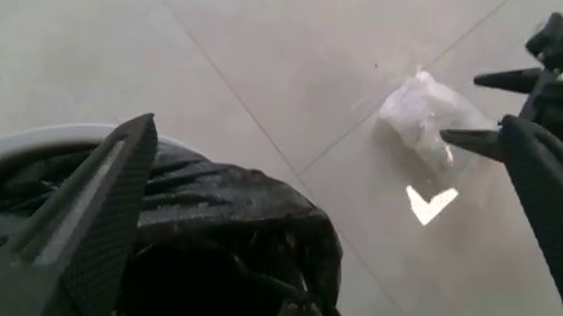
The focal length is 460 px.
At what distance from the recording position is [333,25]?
549 millimetres

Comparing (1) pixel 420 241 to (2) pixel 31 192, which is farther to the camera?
(1) pixel 420 241

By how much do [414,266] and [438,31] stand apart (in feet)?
1.002

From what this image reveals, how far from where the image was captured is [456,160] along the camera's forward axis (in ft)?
1.843

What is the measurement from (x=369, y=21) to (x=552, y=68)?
0.226 m

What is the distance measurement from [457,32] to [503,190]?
0.218m

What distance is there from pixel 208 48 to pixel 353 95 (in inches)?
7.13

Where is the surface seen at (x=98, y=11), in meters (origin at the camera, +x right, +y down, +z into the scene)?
(-0.195, -0.156, 0.481)

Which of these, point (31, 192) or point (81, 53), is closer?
point (31, 192)

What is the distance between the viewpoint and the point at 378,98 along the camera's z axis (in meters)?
0.558

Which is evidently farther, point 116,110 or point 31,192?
point 116,110

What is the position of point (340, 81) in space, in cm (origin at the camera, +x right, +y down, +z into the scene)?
(7.2, -9.4, 54.7)

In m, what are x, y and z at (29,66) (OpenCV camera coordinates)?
(-0.256, -0.094, 0.462)

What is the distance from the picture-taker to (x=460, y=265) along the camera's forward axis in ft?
1.873

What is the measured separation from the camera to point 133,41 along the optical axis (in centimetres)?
48.9

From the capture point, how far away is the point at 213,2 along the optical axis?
20.20 inches

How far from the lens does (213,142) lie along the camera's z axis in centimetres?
50.4

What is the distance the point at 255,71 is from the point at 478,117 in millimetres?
281

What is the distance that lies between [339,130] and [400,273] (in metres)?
0.189

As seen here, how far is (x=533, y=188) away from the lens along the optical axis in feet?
0.477

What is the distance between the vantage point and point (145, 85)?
1.605 ft
